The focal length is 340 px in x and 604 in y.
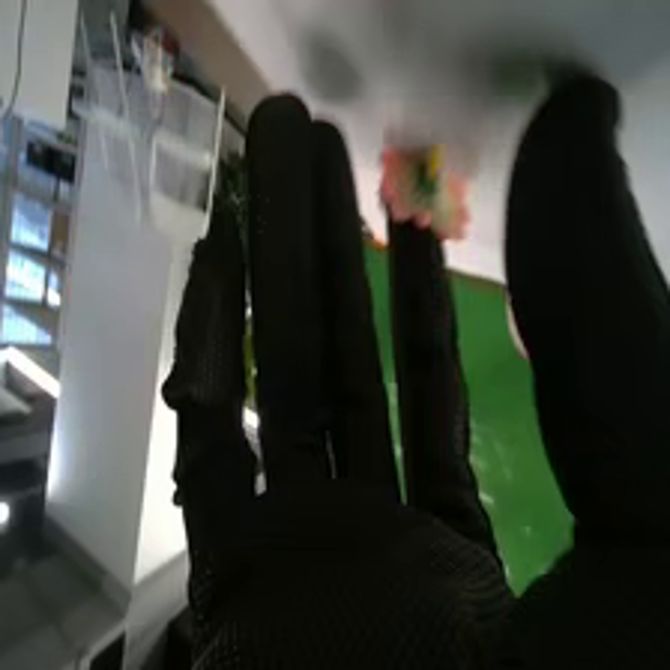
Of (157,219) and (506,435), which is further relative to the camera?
(157,219)

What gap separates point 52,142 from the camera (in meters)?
3.296

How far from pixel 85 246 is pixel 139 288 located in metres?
0.563

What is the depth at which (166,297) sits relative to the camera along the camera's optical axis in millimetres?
2502

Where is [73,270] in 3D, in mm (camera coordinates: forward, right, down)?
(2717, -2151, -283)

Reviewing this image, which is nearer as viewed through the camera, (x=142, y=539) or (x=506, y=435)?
(x=506, y=435)

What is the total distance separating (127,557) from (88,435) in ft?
2.120

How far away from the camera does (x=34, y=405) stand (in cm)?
378.9

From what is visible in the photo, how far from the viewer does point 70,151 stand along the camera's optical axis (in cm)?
324.2

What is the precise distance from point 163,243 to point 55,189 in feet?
5.694

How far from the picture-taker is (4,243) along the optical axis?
11.244 feet

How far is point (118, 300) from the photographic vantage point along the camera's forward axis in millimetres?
2605

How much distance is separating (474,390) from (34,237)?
166.15 inches

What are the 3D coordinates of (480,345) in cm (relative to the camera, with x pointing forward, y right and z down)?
(114.7, 48.2, 2.5)

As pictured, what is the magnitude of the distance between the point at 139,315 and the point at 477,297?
2437 millimetres

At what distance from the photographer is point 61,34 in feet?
5.135

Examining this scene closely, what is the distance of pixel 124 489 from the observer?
2.631 m

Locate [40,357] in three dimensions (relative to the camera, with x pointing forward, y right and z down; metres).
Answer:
(3.574, -3.181, 0.149)

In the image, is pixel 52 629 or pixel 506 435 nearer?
pixel 506 435

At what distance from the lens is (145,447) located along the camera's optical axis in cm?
256.8

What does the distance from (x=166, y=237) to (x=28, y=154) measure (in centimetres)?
214.4
